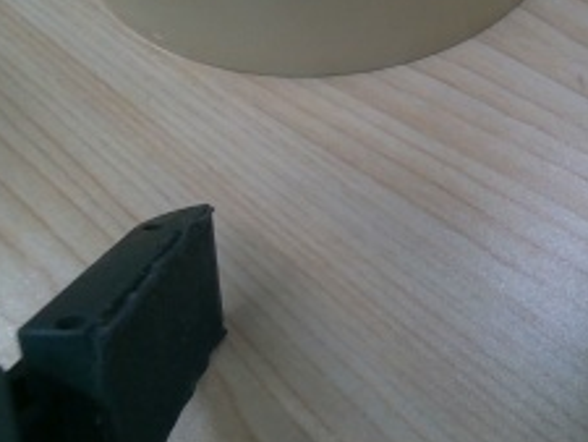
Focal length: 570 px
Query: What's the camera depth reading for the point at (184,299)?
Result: 0.080 m.
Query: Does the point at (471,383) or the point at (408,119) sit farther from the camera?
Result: The point at (408,119).
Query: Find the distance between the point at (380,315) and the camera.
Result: 0.103 m.
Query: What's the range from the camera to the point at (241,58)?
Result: 0.129 m.
